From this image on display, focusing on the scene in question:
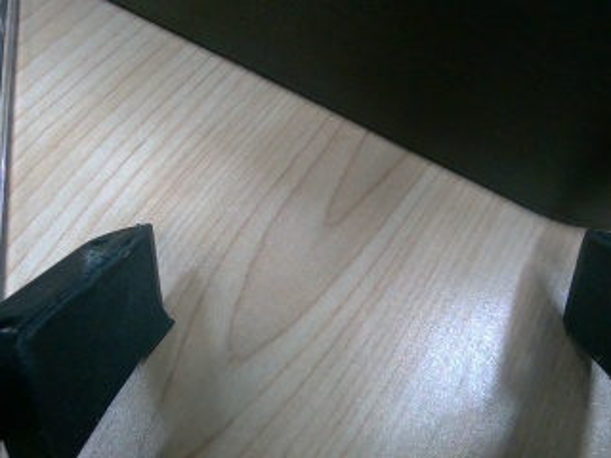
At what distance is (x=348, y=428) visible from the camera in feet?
0.28

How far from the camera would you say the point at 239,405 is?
88 millimetres

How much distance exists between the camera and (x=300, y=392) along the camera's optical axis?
0.290ft

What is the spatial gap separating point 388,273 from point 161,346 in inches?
2.15

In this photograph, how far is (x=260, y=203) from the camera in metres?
0.11

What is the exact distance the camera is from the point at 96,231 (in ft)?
0.35

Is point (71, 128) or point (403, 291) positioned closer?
point (403, 291)

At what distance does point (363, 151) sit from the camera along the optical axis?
0.11 metres

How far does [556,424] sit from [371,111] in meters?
0.08

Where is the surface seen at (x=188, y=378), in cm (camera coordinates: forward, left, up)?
(9.1, 2.5, -3.2)

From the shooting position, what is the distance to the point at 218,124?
0.12m

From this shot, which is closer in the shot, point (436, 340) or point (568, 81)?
point (568, 81)

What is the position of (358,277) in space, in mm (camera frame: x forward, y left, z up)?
(99, -13, -12)

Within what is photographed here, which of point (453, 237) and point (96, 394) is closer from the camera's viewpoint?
point (96, 394)

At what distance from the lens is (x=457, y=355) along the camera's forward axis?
9.0cm

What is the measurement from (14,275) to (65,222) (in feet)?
0.06

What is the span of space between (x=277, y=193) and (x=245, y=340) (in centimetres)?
3.8

